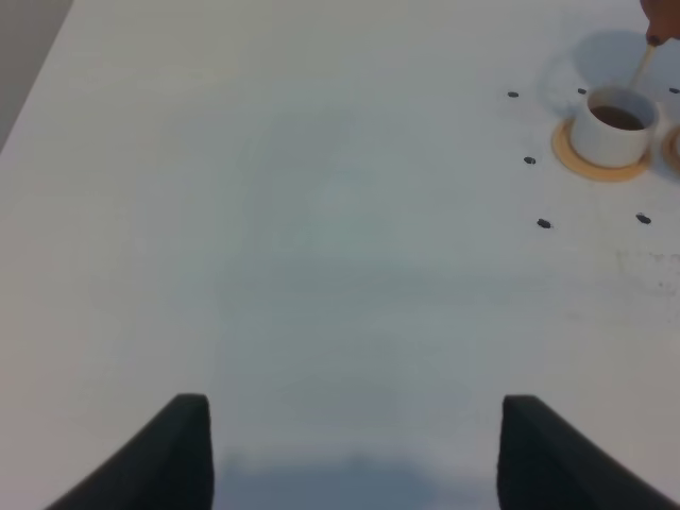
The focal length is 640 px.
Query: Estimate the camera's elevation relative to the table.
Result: 0.31 meters
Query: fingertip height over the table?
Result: 0.20 meters
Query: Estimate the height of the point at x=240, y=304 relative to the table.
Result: 0.00 meters
